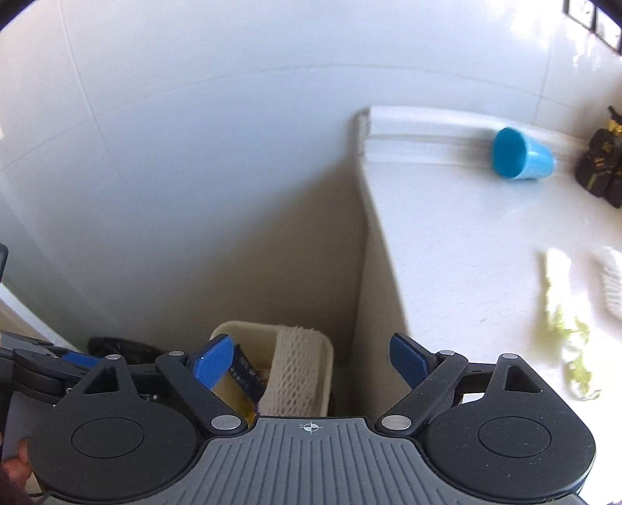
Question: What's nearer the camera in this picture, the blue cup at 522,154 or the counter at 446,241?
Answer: The counter.

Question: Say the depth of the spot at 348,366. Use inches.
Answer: 28 inches.

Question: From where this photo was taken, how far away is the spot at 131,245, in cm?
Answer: 41 centimetres.

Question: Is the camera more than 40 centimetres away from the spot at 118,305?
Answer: Yes.

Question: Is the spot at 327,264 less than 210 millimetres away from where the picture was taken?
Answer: No.

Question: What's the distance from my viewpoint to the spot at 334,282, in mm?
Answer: 509 millimetres.

